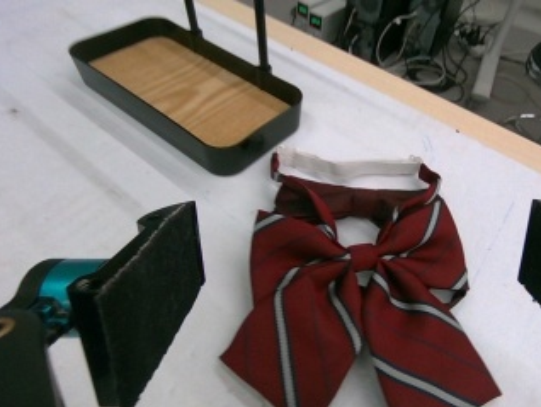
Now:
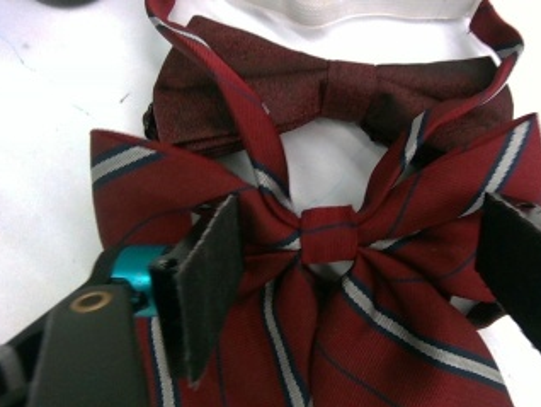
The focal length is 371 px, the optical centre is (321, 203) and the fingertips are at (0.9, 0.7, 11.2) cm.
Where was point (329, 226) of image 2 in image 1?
[362, 248]
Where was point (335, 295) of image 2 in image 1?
[368, 288]
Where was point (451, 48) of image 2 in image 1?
[410, 185]
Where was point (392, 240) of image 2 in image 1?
[392, 256]
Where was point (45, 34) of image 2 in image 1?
[216, 187]
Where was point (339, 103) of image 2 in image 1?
[360, 205]
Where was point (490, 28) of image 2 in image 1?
[426, 174]
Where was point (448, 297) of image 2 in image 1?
[427, 286]
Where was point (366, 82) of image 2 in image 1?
[372, 195]
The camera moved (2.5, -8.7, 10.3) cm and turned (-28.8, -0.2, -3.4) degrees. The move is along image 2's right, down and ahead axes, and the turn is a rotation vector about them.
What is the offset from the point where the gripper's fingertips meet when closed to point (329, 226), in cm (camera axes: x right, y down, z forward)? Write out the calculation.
Match in image 1: (362, 248)
Lens distortion: small
Corrected for the turn = (362, 248) rotated by (28.8, 0.2, 3.4) degrees = (369, 57)
Shift in y = 57 - 226 = -169 px
Pixels from centre = 57 - 203 = -146 px
Depth = (focal length * move down - pixels from centre * move ahead) / shift = (371 * (-8.7) - (-146) * 10.3) / (-169) = (-3227.7 - (-1503.8)) / (-169) = -1723.9 / (-169) = 10.2 cm
Right of the camera = (x - centre x) * depth / focal length = (329 - 321) * 10.2 / 371 = 0.2 cm
Down from the camera = (y - centre y) * depth / focal length = (226 - 203) * 10.2 / 371 = 0.6 cm
Offset = (right, down, depth) - fingertips = (0.2, 0.6, 10.2) - (0.9, 0.7, 11.2) = (-0.7, -0.1, -1.0) cm
Is that point where the fingertips would close? yes
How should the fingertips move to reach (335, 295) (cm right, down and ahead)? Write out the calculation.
Match in image 1: (368, 288)
Lens distortion: small
Corrected for the turn = (368, 288) rotated by (28.8, 0.2, 3.4) degrees = (370, 100)
Shift in y = 100 - 295 = -195 px
Pixels from centre = 100 - 203 = -103 px
Depth = (focal length * move down - pixels from centre * move ahead) / shift = (371 * (-8.7) - (-103) * 10.3) / (-195) = (-3227.7 - (-1060.9)) / (-195) = -2166.8 / (-195) = 11.1 cm
Right of the camera = (x - centre x) * depth / focal length = (335 - 321) * 11.1 / 371 = 0.4 cm
Down from the camera = (y - centre y) * depth / focal length = (295 - 203) * 11.1 / 371 = 2.8 cm
Offset = (right, down, depth) - fingertips = (0.4, 2.8, 11.1) - (0.9, 0.7, 11.2) = (-0.5, 2.1, -0.1) cm
Is that point where the fingertips would close? no
